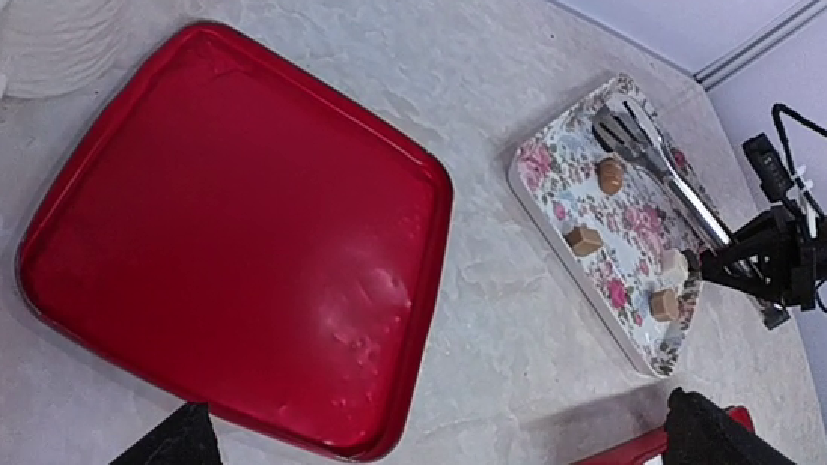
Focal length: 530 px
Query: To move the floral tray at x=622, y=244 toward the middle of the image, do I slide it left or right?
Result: left
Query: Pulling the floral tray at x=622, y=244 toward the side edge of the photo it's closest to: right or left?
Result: right
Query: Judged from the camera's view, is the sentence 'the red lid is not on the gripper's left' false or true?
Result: false
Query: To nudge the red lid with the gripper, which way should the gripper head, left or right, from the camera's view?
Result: left
